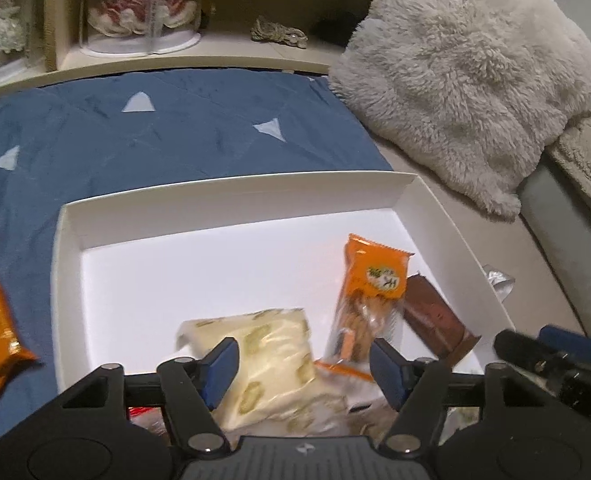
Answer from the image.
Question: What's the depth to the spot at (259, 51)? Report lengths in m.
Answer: 0.473

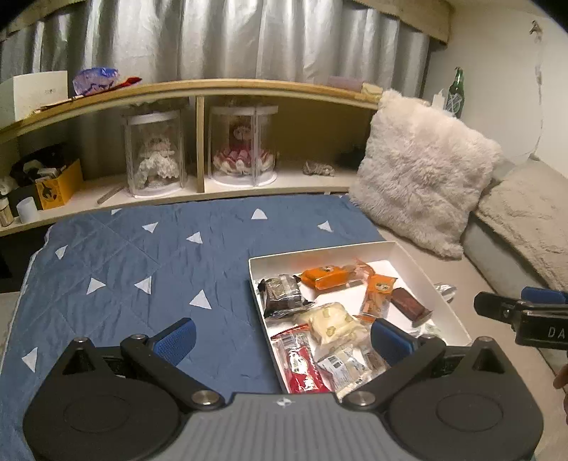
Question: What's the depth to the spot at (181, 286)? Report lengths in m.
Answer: 0.433

